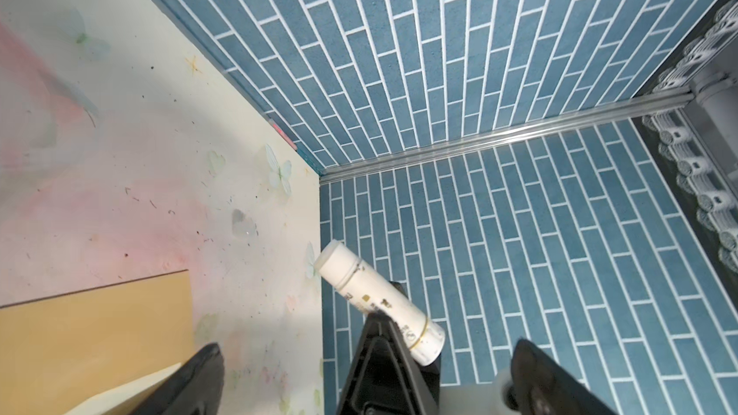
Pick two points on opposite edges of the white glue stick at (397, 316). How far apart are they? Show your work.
Physical size ≈ 10.2 cm
Edges: (322, 250), (439, 353)
Size in the image = √((439 - 322)² + (353 - 250)²) = 156 px
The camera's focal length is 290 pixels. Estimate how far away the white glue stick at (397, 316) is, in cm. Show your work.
Distance = focal length · physical size / size in the image = 290 · 10.2 / 156 = 19.0 cm
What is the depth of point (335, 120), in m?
0.692
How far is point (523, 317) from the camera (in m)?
0.646
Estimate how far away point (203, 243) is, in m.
0.395
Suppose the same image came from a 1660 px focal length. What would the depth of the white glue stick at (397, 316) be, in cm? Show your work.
Distance = focal length · physical size / size in the image = 1660 · 10.2 / 156 = 108.5 cm
